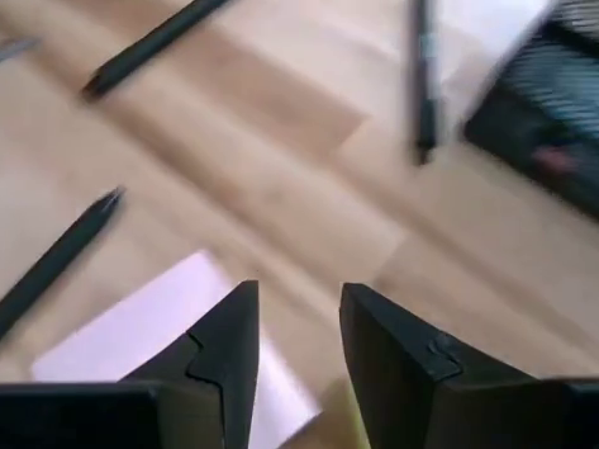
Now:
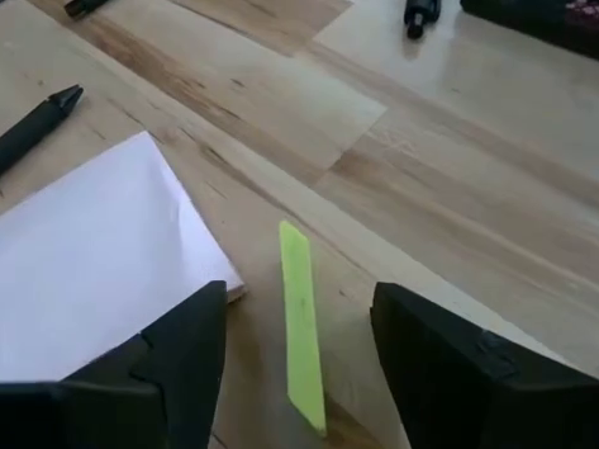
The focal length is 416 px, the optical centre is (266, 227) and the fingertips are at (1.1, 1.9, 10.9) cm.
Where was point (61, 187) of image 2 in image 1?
[124, 310]
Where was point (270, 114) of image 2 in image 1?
[307, 232]
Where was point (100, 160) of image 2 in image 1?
[161, 282]
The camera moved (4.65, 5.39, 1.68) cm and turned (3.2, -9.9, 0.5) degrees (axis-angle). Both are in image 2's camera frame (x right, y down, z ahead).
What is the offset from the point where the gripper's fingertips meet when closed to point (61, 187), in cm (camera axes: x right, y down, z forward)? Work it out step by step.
Match in image 1: (124, 310)
Lens distortion: small
Without the rotation = (124, 310) rotated by (-3.2, 9.9, -0.5) degrees = (200, 331)
Disparity in y = 331 − 187 = 144 px
Pixels from centre = 331 − 227 = 104 px
Depth = (focal length × move down − pixels from centre × move ahead) ÷ disparity = (416 × 5.39 − 104 × 1.68) ÷ 144 = (2242.24 − 174.72) ÷ 144 = 2067.52 ÷ 144 = 14.4 cm
Right of the camera = (x − centre x) × depth ÷ focal length = (61 − 266) × 14.4 ÷ 416 = -7.1 cm
Down from the camera = (y − centre y) × depth ÷ focal length = (187 − 227) × 14.4 ÷ 416 = -1.4 cm
Offset = (right, down, depth) − fingertips = (-7.1, -1.4, 14.4) − (1.1, 1.9, 10.9) = (-8.2, -3.3, 3.5) cm
If I closed now, would that point be between the fingertips? no
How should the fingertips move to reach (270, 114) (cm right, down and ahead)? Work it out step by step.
Match in image 1: (307, 232)
Lens distortion: small
Without the rotation = (307, 232) rotated by (-3.2, 9.9, -0.5) degrees = (382, 255)
Disparity in y = 255 − 114 = 141 px
Pixels from centre = 255 − 227 = 28 px
Depth = (focal length × move down − pixels from centre × move ahead) ÷ disparity = (416 × 5.39 − 28 × 1.68) ÷ 141 = (2242.24 − 47.04) ÷ 141 = 2195.2 ÷ 141 = 15.6 cm
Right of the camera = (x − centre x) × depth ÷ focal length = (270 − 266) × 15.6 ÷ 416 = 0.1 cm
Down from the camera = (y − centre y) × depth ÷ focal length = (114 − 227) × 15.6 ÷ 416 = -4.2 cm
Offset = (right, down, depth) − fingertips = (0.1, -4.2, 15.6) − (1.1, 1.9, 10.9) = (-1.0, -6.1, 4.7) cm
If I closed now, would that point be between the fingertips? no
